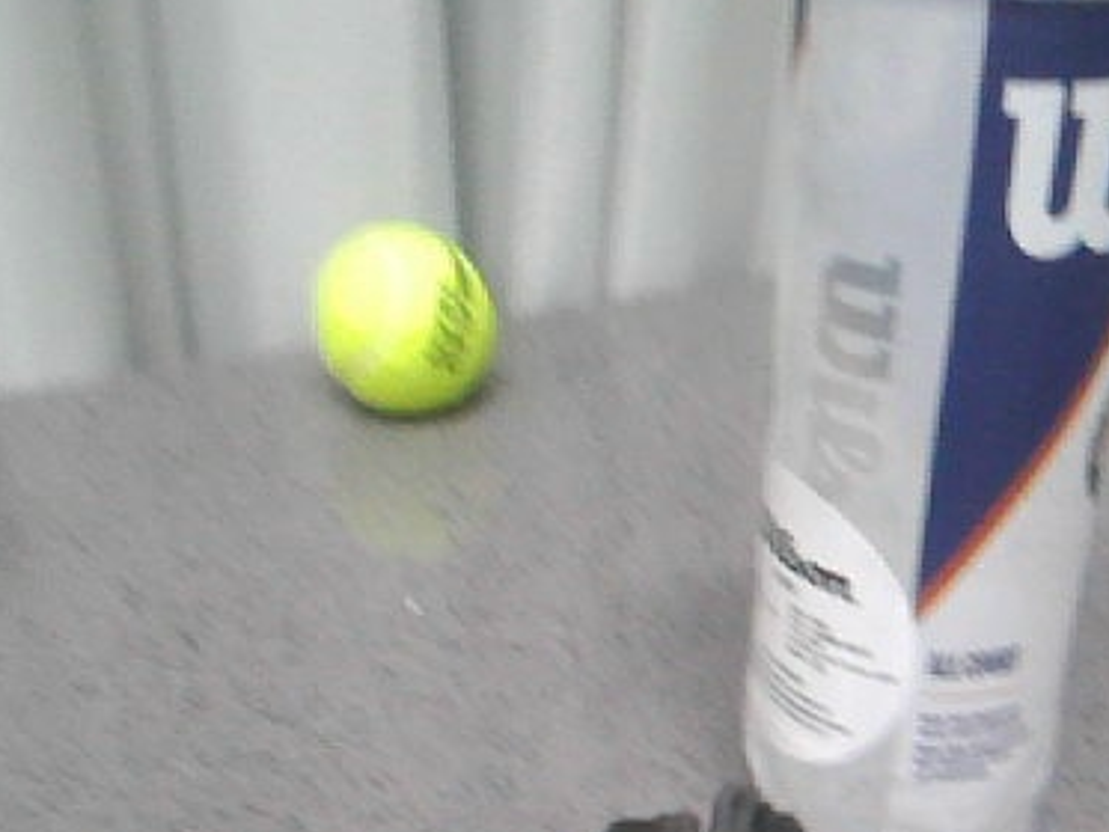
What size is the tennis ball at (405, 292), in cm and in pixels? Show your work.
Actual size ≈ 6.8 cm
Edges: (405, 224), (405, 411)
Apparent size = 411 − 224 = 187 px
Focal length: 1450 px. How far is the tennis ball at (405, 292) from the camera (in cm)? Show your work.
Distance from the camera = focal length × actual size ÷ apparent size = 1450 × 6.8 ÷ 187 = 52.7 cm
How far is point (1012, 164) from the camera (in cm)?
24.8
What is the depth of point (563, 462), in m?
0.53
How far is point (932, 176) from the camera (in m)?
0.25
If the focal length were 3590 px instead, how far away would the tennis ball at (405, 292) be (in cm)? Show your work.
Distance from the camera = focal length × actual size ÷ apparent size = 3590 × 6.8 ÷ 187 = 130.5 cm
